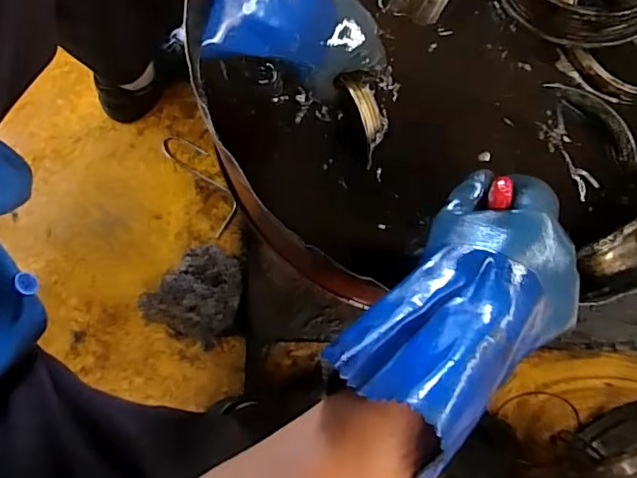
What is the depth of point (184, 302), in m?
0.77
